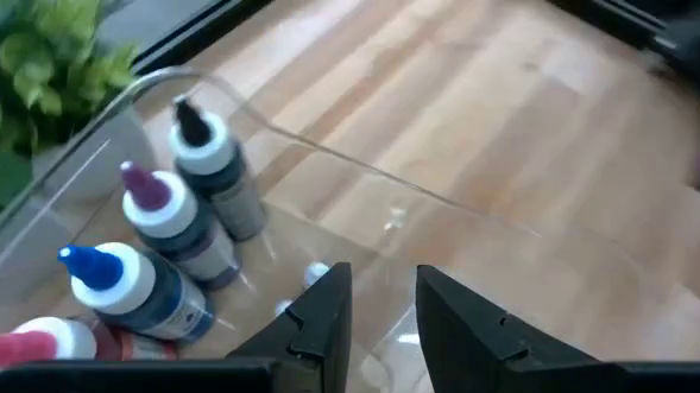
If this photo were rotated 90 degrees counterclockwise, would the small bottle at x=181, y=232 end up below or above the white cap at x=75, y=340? Above.
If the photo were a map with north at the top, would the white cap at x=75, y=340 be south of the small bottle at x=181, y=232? Yes.
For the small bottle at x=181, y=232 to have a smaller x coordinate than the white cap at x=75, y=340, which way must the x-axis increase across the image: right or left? Left.
